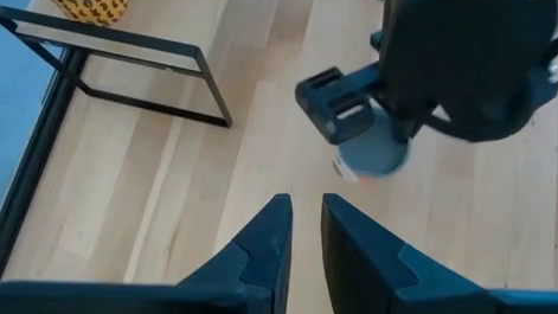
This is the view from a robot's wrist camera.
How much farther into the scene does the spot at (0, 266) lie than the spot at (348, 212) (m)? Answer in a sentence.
The distance from the camera to the spot at (0, 266) minus the distance to the spot at (348, 212) comes out to 0.357 m.
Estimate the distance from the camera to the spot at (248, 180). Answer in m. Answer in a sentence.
From the viewpoint of this photo, the spot at (248, 180) is 0.470 m away.
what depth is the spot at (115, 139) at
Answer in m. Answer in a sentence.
The distance between the lens and the spot at (115, 139) is 0.489 m.
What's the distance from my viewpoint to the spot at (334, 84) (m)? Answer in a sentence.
The camera is separated from the spot at (334, 84) by 0.269 m.
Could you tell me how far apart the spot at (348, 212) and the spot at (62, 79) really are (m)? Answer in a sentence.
The vector from the spot at (348, 212) to the spot at (62, 79) has a length of 0.515 m.
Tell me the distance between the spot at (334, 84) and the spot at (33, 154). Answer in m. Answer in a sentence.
The actual distance between the spot at (334, 84) and the spot at (33, 154) is close to 0.406 m.
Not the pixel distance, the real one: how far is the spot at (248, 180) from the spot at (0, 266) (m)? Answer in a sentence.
Measured in 3D, the distance from the spot at (248, 180) to the spot at (0, 266) is 0.314 m.
